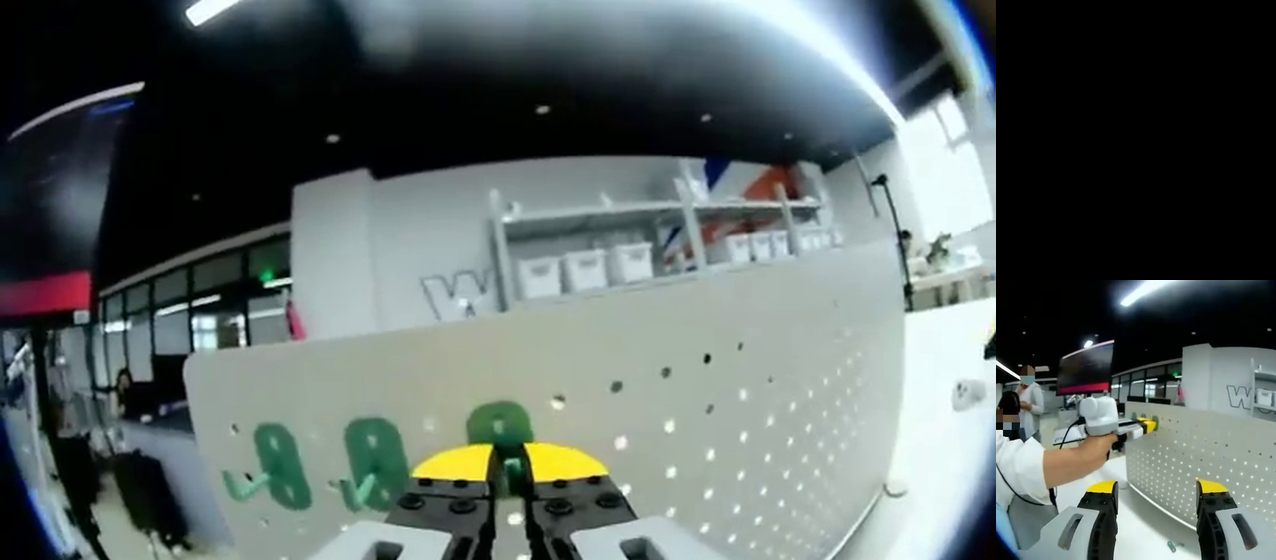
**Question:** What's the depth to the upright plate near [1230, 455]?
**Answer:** ~18.5 cm.

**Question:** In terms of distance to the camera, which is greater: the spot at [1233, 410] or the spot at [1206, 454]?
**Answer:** The spot at [1233, 410].

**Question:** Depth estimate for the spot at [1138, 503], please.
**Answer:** ~40.5 cm.

